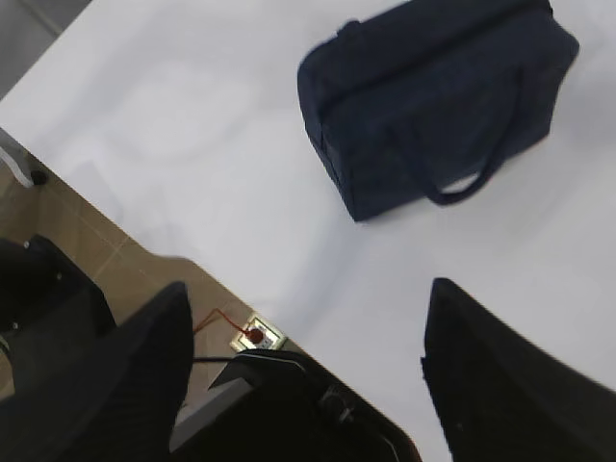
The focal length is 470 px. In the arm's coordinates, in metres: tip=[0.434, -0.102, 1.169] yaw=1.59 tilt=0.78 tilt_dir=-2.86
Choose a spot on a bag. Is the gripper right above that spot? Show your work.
Bag: pixel (426, 93)
Spot straight below the gripper: (396, 354)
Offset right in the image ~ 0.050 m
Offset up in the image ~ 0.198 m
Image right, in the arm's axes = (cos(yaw), sin(yaw)) = (cos(1.59), sin(1.59)) = (-0.019, 1.000)
Image up, in the arm's axes = (-sin(yaw), cos(yaw)) = (-1.000, -0.019)
Move = offset right * image right + offset up * image up = 0.050 * (-0.019, 1.000) + 0.198 * (-1.000, -0.019) = (-0.199, 0.046) m
Target = tip + move = (0.434, -0.102) + (-0.199, 0.046) = (0.235, -0.056) m
Distance to move = sqrt((-0.199)**2 + 0.046**2) = 0.204 m
Lined up (within 0.02 m)? 0.204 >= 0.02, so no
